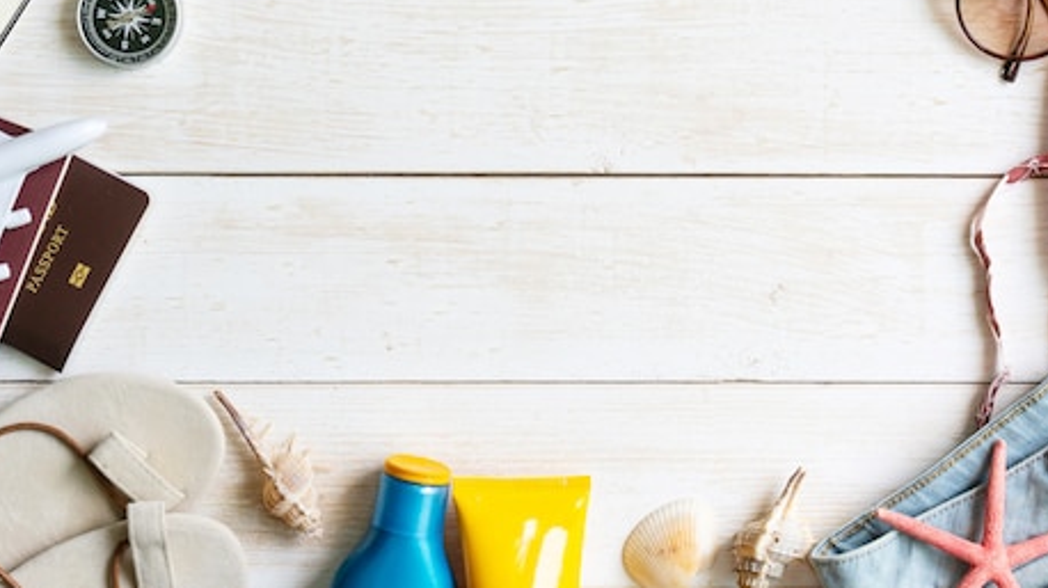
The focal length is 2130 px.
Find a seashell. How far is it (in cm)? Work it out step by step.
Pixel: (280, 472)
Edge pixels: (218, 392), (319, 534)
Size in pixels = sqrt((319 - 218)**2 + (534 - 392)**2) = 174 px
Real size ~ 7.6 cm
Distance from the camera = focal length * real size / size in pixels = 2130 * 7.6 / 174 = 93.0 cm
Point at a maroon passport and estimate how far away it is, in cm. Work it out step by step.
Pixel: (74, 261)
Edge pixels: (30, 355), (110, 172)
Size in pixels = sqrt((110 - 30)**2 + (355 - 172)**2) = 200 px
Real size ~ 8.8 cm
Distance from the camera = focal length * real size / size in pixels = 2130 * 8.8 / 200 = 93.7 cm
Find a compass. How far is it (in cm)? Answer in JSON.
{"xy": [129, 14], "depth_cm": 94.7}
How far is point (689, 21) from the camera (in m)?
0.961
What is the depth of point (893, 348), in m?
0.960
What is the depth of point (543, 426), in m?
0.955
